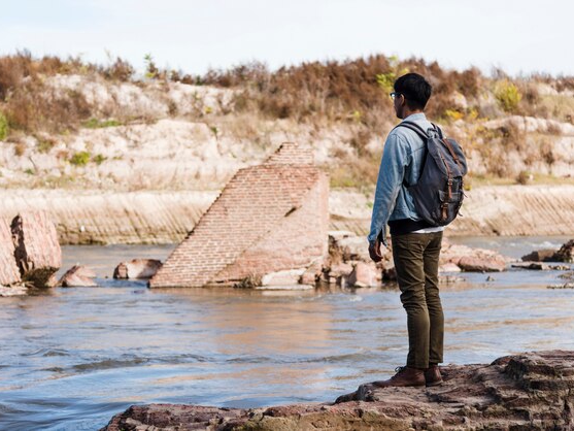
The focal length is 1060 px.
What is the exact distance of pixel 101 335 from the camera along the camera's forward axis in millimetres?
13164

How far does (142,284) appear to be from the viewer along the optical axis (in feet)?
68.7

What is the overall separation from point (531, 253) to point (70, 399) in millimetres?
22086

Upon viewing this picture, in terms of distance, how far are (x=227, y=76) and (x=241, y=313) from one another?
3643cm

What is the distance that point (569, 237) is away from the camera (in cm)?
4016

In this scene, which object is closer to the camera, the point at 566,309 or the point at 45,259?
the point at 566,309

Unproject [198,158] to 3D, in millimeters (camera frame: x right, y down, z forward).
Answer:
(-3529, -2277, 42207)

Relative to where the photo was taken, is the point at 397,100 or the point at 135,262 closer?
the point at 397,100

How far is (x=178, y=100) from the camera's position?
4761cm

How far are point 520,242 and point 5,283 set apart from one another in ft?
71.7

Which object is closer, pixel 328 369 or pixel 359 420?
pixel 359 420

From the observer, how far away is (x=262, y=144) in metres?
44.4

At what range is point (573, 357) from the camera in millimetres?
6221

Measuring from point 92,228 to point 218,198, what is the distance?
17331mm

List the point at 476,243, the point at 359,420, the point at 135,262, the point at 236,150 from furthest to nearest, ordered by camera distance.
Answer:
the point at 236,150 → the point at 476,243 → the point at 135,262 → the point at 359,420

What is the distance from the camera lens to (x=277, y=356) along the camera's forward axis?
11156 millimetres

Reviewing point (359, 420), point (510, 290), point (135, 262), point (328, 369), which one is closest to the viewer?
point (359, 420)

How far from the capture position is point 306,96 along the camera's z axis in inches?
1916

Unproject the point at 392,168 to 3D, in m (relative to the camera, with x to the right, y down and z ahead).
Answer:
(0.62, -0.27, 6.22)

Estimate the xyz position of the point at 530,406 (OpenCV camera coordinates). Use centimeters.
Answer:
(135, 106, 588)

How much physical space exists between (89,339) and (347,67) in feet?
136

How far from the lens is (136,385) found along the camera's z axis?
944cm

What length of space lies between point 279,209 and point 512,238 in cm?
2155
